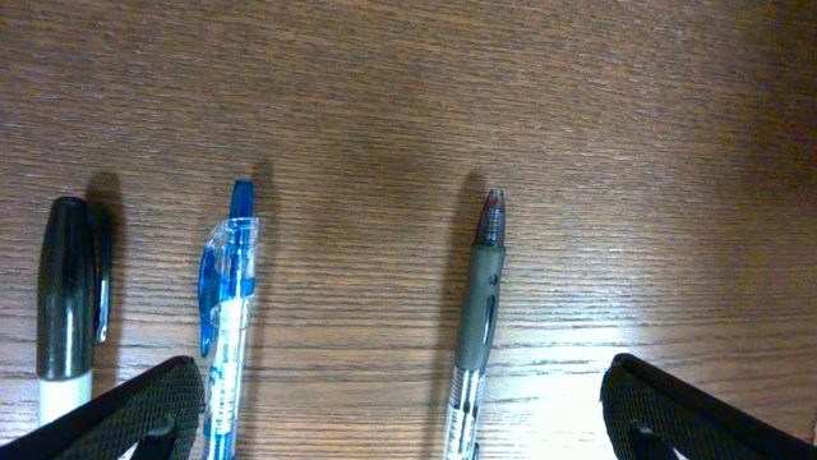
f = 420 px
Q: Should the TCP slide left or right to align with the black-capped white marker at <63, 300>?
(A) right
(B) left
A: B
Q: If I want the fingers aimed exactly at the blue pen at <226, 307>, how do I shift them without going forward?
(A) right: 51mm, then up: 1mm
(B) left: 51mm, then up: 1mm
A: B
Q: What is the depth gap between the gripper fingertips and the grey pen at <481, 300>, along the approach direction only?
(A) 33mm
(B) 19mm
(C) 11mm
(D) 57mm
A: A
Q: In this wrist-cam shot, is the grey pen at <481, 300> on the left or the right side of the fingers?
(A) left
(B) right
A: B
Q: i need the depth for the black-capped white marker at <63, 300>
(A) 110mm
(B) 71mm
A: A
